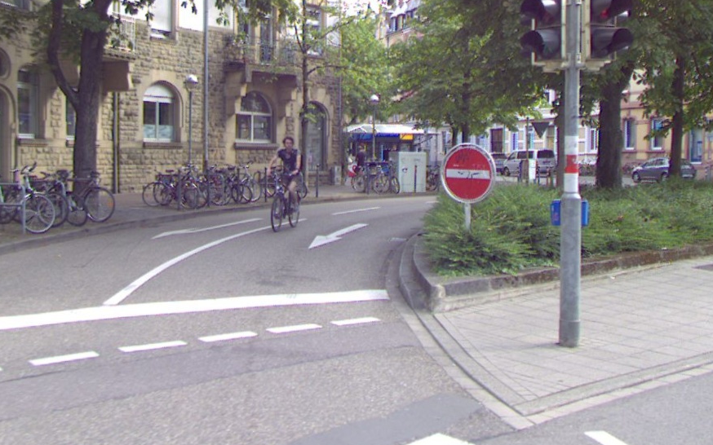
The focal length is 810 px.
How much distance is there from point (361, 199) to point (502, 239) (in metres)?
16.0

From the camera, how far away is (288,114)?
1275 inches

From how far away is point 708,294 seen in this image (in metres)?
9.09

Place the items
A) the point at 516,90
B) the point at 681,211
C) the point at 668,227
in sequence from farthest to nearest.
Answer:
the point at 516,90
the point at 681,211
the point at 668,227

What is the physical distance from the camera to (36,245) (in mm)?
12520

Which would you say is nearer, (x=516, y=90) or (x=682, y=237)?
(x=682, y=237)

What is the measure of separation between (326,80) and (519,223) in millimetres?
25131

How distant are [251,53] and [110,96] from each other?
656cm

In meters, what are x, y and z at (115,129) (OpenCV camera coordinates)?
(-7.73, -2.84, 25.23)

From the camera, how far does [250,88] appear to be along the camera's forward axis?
30934mm

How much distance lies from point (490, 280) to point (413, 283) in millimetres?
815

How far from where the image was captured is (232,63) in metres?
29.4

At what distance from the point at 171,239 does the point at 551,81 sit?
700 cm

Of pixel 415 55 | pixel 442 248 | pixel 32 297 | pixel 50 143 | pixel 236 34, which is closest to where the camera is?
pixel 32 297

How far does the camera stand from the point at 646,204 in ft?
42.3

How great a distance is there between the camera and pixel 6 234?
13.0m

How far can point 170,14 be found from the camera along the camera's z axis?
27.3 m

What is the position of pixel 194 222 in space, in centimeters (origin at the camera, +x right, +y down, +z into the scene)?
(-344, 2, 1697)

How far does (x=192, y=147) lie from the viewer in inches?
1117

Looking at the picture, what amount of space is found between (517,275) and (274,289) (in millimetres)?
2667

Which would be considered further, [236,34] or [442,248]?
[236,34]

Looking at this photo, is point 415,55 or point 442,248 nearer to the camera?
point 442,248

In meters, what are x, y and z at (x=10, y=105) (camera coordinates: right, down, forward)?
(-9.39, -3.04, 21.00)
